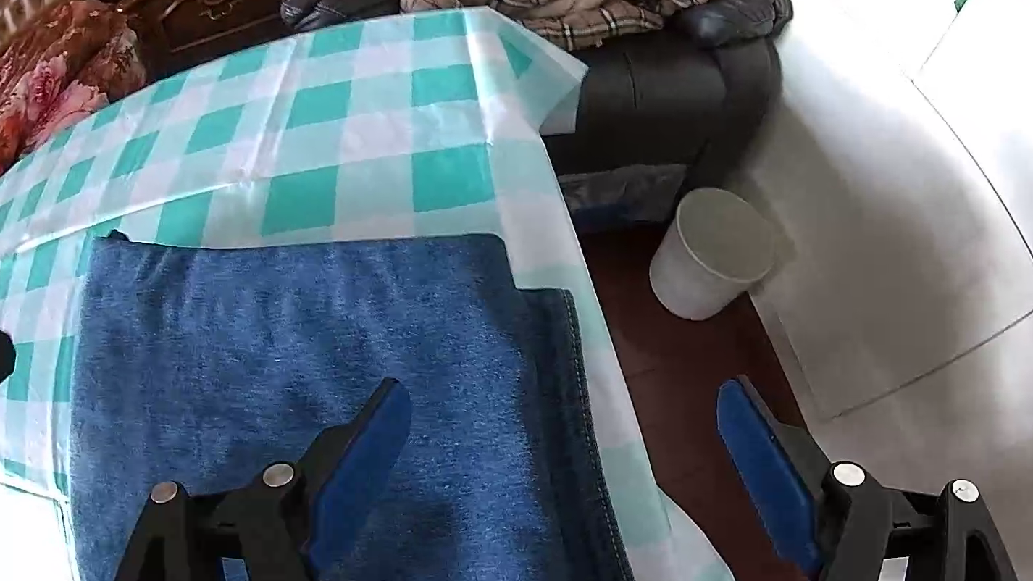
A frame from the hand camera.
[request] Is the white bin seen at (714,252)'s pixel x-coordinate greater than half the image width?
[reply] yes
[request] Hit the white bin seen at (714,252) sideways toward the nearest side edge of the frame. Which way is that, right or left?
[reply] right
